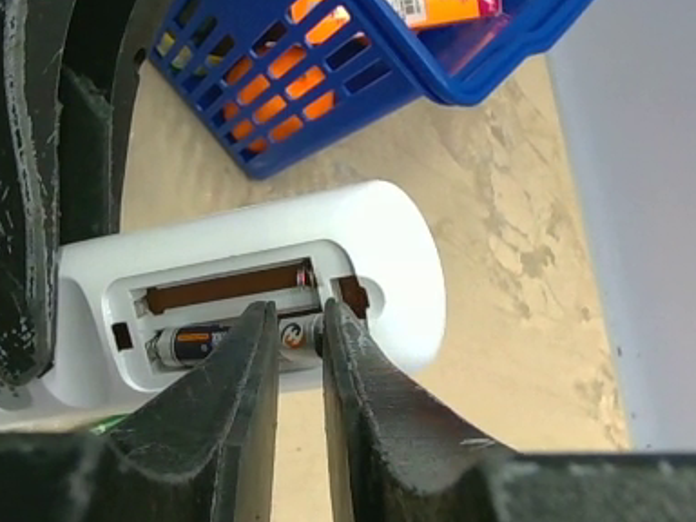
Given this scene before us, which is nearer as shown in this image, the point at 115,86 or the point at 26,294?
the point at 26,294

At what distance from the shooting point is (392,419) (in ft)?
0.279

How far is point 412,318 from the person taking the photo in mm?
157

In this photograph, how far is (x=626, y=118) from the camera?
2.352 ft

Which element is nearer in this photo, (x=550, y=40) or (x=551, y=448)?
(x=551, y=448)

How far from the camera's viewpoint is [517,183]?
2.198 ft

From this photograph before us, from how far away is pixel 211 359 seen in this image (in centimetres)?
10.7

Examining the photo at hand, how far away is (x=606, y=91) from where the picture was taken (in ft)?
2.417

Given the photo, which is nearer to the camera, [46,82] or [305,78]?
[46,82]

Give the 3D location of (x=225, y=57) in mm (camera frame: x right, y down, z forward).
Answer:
(-74, -123, 422)

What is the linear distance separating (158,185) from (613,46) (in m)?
0.511

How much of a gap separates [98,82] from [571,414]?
1.765ft

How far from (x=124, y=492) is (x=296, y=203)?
0.402 feet

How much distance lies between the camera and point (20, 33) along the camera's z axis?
14.0cm

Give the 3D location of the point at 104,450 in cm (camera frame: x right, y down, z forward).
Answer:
(-1.3, 1.0, 3.7)

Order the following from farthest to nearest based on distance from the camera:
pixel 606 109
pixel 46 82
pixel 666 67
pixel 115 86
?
pixel 606 109 → pixel 666 67 → pixel 115 86 → pixel 46 82

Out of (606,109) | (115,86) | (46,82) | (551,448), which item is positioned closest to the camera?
(551,448)

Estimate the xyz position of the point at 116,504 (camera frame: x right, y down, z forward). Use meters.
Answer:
(-0.013, 0.013, 0.039)

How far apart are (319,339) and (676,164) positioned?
2.020 ft

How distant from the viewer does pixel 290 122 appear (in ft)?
1.421

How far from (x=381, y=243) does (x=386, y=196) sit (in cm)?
1.1

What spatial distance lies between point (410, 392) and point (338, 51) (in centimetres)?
30.9

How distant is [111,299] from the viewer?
16.5cm
